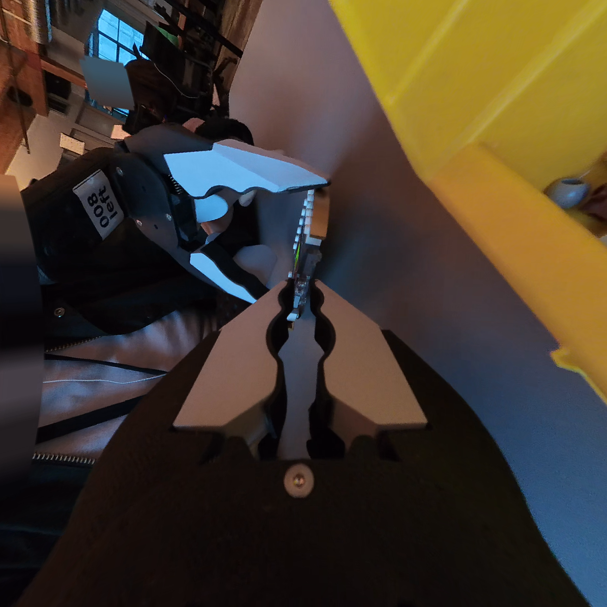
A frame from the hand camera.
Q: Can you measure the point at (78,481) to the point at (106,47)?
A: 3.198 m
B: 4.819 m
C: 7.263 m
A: C: 7.263 m
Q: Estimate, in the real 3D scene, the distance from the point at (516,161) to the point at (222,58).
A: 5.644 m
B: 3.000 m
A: A: 5.644 m
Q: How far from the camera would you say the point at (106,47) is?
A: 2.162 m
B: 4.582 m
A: B: 4.582 m
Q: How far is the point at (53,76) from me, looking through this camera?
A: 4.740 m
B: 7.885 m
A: A: 4.740 m
